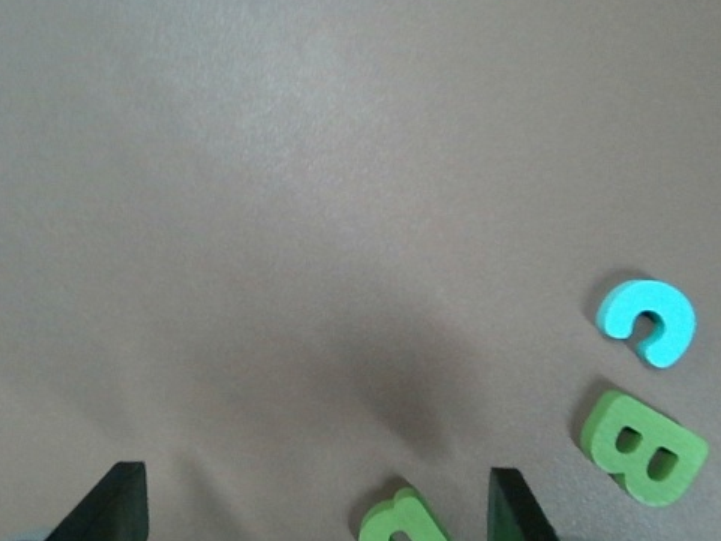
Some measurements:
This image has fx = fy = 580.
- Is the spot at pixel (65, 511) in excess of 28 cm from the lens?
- no
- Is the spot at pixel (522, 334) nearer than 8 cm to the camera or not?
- no
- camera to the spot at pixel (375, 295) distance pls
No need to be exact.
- 17 cm
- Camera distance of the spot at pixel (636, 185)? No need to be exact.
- 17 cm
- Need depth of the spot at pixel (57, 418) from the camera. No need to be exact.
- 18 cm
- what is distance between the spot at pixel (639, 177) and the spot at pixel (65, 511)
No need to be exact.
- 20 cm
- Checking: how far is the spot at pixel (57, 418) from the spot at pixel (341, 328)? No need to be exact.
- 9 cm
